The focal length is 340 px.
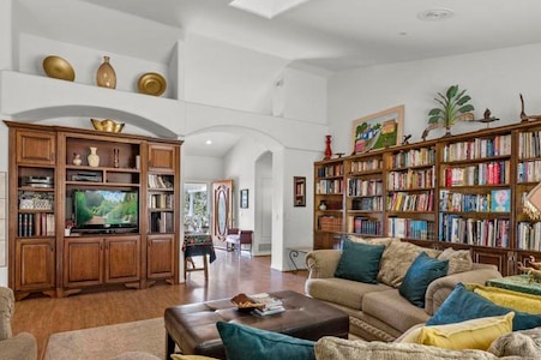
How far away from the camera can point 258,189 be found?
356 inches

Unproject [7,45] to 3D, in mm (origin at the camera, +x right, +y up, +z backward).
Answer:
(-3183, 1624, -4065)

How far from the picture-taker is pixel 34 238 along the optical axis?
13.4 ft

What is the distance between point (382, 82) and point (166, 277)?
4627 mm

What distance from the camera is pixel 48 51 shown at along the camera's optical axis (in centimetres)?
479

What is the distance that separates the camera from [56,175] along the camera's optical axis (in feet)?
13.9

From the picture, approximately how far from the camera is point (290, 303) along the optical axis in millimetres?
2652

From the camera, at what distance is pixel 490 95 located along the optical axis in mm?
4679

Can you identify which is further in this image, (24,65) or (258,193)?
(258,193)

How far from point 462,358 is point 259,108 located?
7.10 m

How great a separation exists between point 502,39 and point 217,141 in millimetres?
6529

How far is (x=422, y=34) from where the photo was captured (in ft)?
14.9

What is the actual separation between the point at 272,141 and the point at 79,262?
3.75 meters

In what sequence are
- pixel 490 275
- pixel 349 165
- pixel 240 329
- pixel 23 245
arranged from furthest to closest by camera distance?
1. pixel 349 165
2. pixel 23 245
3. pixel 490 275
4. pixel 240 329

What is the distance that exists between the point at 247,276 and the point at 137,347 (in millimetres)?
3217

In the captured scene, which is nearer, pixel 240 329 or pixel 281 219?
pixel 240 329

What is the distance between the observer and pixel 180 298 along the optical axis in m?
4.27

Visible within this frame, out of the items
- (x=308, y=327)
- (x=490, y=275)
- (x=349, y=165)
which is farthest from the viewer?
(x=349, y=165)

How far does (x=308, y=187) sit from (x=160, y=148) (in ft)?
9.83

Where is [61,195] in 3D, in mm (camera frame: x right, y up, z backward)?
(-2719, -195, -4261)

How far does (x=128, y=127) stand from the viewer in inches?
216

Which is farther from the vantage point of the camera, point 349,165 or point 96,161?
point 349,165

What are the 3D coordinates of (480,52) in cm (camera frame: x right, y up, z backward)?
(264, 160, -479)
